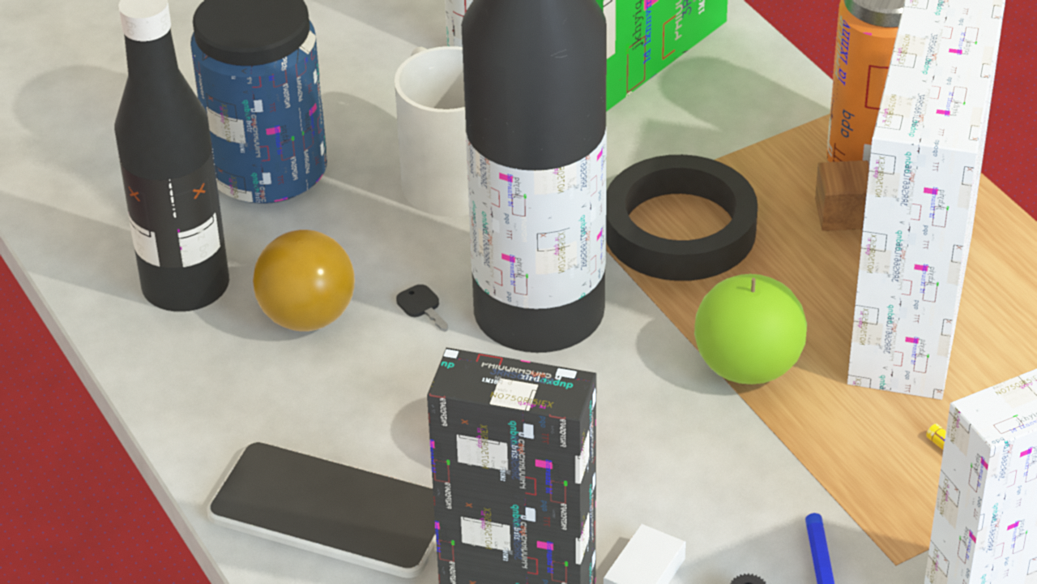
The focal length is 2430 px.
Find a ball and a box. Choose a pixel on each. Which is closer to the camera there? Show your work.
Ball: pixel (304, 280), depth ≈ 156.5 cm
Box: pixel (513, 470), depth ≈ 134.1 cm
Compare the depths: 134.1 < 156.5
Closer to the camera: box
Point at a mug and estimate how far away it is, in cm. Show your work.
Pixel: (433, 130)
Opposite edges: (427, 50), (434, 214)
Size in pixels = √((434 - 427)² + (214 - 50)²) = 164 px
True size ≈ 11.4 cm
Distance = focal length · true size / size in pixels = 2430 · 11.4 / 164 = 168.9 cm
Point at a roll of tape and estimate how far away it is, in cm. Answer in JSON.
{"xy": [673, 252], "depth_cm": 162.4}
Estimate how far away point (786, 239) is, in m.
1.67
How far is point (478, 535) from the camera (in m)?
1.39
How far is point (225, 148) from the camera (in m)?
1.67
